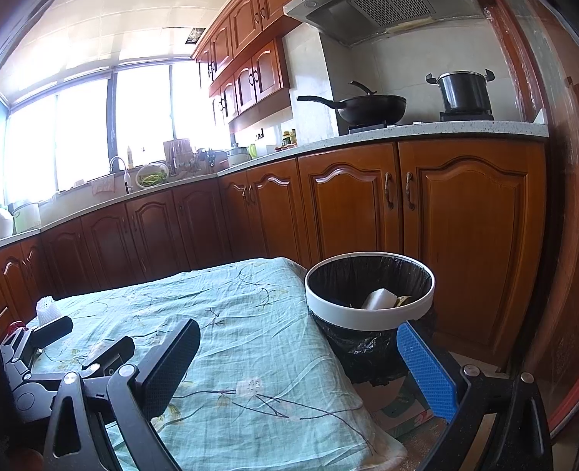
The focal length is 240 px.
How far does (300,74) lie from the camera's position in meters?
1.21

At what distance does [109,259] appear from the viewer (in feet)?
4.17

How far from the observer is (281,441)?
0.14m

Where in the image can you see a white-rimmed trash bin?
(370,294)

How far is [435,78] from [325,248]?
0.87 m

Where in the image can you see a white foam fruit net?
(48, 309)

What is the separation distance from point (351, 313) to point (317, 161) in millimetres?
748

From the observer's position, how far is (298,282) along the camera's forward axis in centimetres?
43.5

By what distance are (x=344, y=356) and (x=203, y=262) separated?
5.317 ft

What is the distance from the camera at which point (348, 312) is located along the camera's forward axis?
0.870 feet

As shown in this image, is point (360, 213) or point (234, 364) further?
point (360, 213)

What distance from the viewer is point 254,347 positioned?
10.68 inches

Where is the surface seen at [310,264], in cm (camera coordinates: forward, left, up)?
(112.1, -10.1, -13.6)

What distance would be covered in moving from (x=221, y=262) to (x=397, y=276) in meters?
1.58

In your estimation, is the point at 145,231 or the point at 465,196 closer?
the point at 465,196

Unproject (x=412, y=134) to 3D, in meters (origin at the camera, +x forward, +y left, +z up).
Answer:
(0.555, -0.339, 0.288)

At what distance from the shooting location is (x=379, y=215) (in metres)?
0.75

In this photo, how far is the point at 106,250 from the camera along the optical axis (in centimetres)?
125.3

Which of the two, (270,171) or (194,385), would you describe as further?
(270,171)
